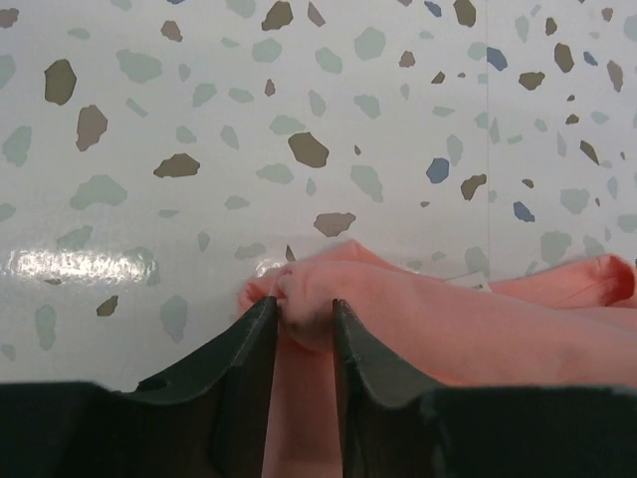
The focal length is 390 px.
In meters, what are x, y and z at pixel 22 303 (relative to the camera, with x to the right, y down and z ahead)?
(-0.122, 0.025, 0.155)

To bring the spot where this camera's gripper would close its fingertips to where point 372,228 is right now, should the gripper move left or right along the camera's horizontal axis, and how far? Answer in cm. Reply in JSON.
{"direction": "right", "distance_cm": 3.2}

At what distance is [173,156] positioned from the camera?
0.175 metres

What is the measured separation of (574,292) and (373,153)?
13.5 centimetres

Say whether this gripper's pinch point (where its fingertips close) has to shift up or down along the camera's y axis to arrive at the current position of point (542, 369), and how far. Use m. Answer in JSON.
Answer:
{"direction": "down", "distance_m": 0.029}

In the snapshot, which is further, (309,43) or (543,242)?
(543,242)

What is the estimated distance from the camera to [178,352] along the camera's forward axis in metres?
0.167

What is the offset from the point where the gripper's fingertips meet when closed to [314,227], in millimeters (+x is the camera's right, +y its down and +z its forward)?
(3, -31, 39)

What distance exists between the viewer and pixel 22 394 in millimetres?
33

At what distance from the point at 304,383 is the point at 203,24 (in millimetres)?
174

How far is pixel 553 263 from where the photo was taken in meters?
0.220

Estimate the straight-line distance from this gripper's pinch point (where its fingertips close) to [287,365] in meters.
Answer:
0.032

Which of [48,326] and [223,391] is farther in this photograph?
[48,326]

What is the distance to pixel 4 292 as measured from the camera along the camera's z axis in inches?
6.05

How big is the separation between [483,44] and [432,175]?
8.9cm

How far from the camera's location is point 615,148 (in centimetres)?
24.0

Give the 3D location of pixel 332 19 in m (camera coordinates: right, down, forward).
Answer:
(0.004, -0.117, 0.202)

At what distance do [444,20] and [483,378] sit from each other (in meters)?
0.193

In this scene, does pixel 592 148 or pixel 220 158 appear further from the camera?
pixel 592 148

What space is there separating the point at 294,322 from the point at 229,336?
0.181ft

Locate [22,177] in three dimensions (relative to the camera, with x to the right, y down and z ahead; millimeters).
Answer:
(-126, -27, 160)

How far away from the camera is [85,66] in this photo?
170 millimetres

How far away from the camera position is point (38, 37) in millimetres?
167

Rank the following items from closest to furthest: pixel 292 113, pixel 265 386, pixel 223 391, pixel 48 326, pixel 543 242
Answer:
pixel 223 391
pixel 265 386
pixel 48 326
pixel 292 113
pixel 543 242

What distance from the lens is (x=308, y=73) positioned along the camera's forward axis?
0.196 metres

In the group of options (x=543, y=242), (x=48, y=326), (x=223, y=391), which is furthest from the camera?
(x=543, y=242)

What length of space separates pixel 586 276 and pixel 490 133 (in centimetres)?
9.6
